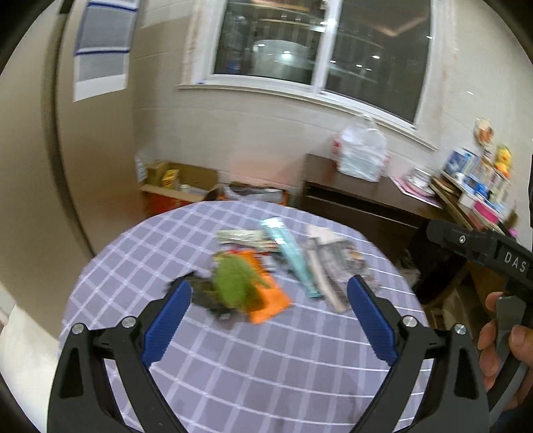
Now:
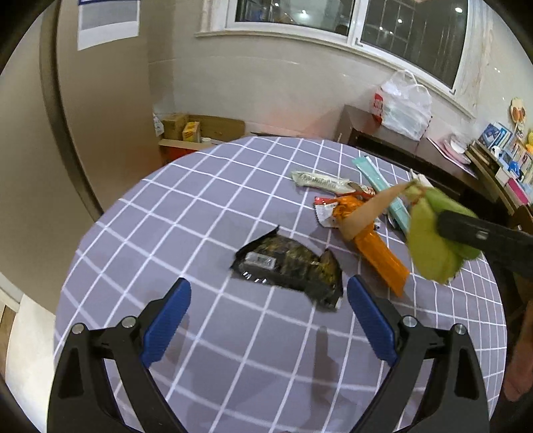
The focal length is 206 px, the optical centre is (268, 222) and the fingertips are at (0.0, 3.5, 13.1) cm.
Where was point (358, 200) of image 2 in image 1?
[258, 253]
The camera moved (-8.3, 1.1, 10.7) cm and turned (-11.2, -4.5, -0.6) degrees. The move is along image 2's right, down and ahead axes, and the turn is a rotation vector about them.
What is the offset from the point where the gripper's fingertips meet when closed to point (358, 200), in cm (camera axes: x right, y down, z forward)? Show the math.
In image 1: (258, 253)
Lens distortion: too large to triangulate
Depth ≈ 19.8 cm
Right of the camera ≈ 9.4 cm
Down from the camera ≈ -2.4 cm
From the fingertips = (right, down, depth) − fingertips = (9.4, -2.4, 19.8) − (0.0, 3.5, 13.1) = (9.4, -5.9, 6.7) cm
Between the fingers? no
